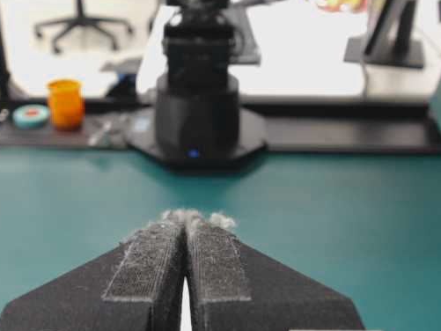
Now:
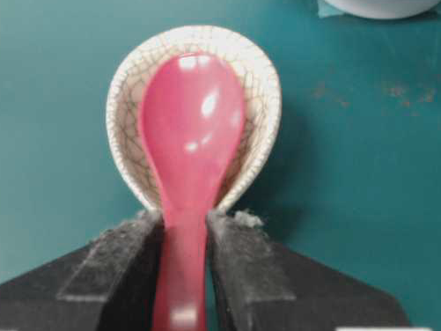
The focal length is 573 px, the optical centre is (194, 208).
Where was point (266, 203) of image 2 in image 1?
out of view
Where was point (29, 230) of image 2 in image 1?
out of view
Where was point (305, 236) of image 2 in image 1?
out of view
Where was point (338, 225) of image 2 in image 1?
out of view
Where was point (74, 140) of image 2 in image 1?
out of view
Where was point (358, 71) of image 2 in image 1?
out of view
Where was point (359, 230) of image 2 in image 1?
out of view
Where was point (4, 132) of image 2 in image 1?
out of view
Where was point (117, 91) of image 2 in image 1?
out of view
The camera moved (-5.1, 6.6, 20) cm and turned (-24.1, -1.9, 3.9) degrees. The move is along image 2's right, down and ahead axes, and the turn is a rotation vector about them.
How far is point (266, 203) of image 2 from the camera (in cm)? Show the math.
In image 1: out of view, so can't triangulate
Depth by eye ≈ 20.8 cm
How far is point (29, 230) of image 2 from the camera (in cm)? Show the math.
In image 1: out of view, so can't triangulate
Depth by eye ≈ 20.9 cm
